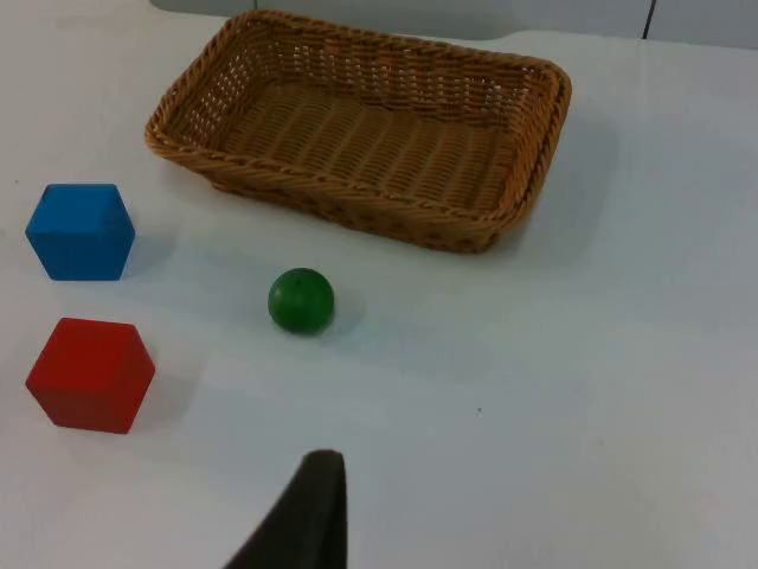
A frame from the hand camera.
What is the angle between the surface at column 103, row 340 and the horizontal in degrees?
2°

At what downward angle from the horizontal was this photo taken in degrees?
48°

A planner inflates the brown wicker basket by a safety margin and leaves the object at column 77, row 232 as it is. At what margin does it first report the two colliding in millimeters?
39mm

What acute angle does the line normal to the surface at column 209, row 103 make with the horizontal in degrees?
20°

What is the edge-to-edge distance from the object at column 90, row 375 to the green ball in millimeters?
79mm

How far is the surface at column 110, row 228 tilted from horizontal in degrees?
88°

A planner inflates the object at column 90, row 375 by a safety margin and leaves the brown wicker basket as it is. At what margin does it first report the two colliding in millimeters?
138mm

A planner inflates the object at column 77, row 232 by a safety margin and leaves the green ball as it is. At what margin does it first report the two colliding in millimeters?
124mm

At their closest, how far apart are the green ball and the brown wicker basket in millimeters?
55mm

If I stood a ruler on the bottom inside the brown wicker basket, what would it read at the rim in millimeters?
55mm

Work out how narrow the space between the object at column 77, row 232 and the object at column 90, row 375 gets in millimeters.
76mm

